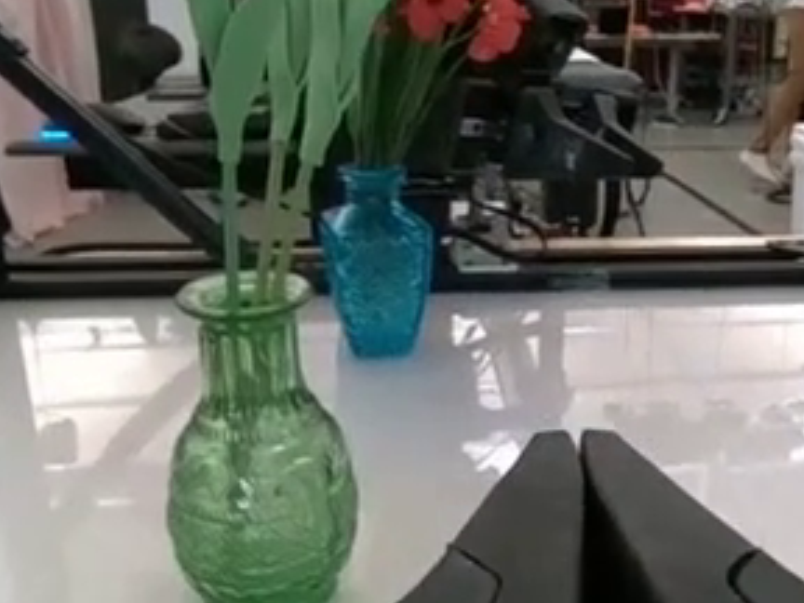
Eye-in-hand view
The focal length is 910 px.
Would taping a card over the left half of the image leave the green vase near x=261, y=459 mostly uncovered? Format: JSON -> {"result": "no"}
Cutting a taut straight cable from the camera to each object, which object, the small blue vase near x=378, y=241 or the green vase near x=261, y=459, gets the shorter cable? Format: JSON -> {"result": "the green vase"}
